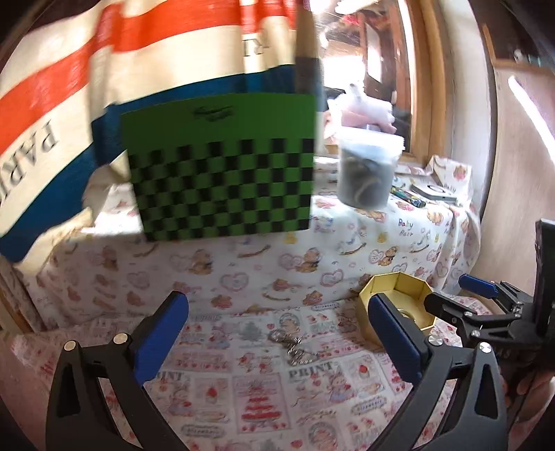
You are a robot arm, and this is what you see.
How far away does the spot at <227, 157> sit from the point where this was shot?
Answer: Roughly 167 millimetres.
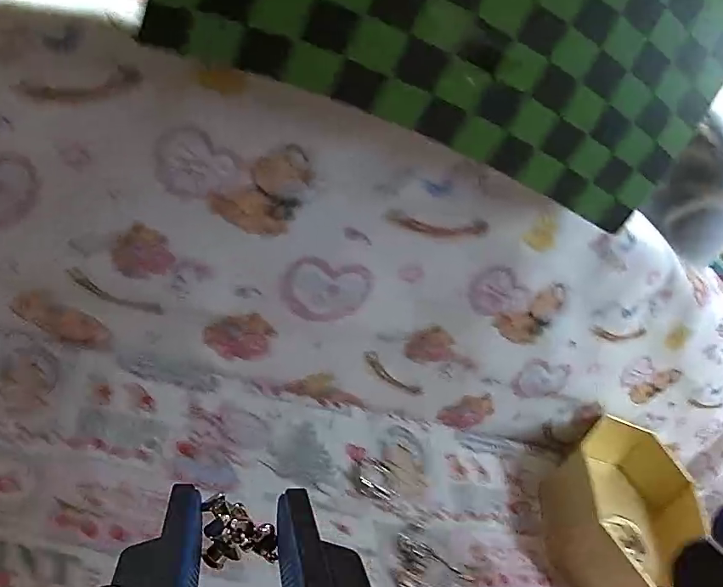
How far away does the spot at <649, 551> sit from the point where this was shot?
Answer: Roughly 280 millimetres.
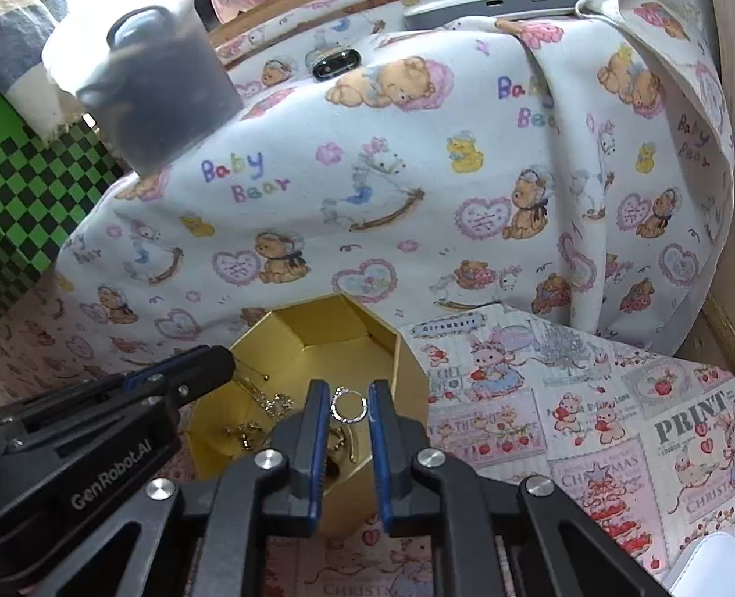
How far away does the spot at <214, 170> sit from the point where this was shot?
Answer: Roughly 139 millimetres.
